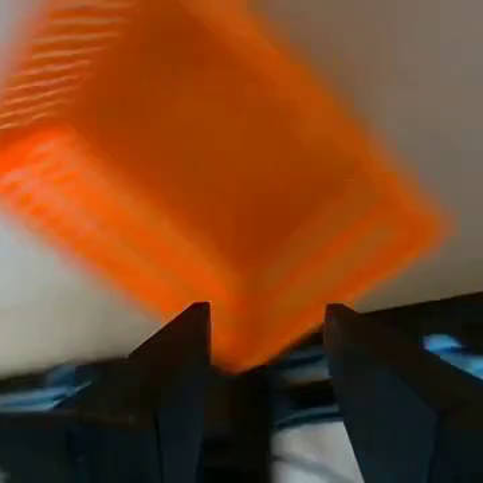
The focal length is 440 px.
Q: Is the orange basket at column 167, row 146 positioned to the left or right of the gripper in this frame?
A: Left
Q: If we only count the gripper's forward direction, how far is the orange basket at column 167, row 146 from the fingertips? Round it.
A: About 12 cm
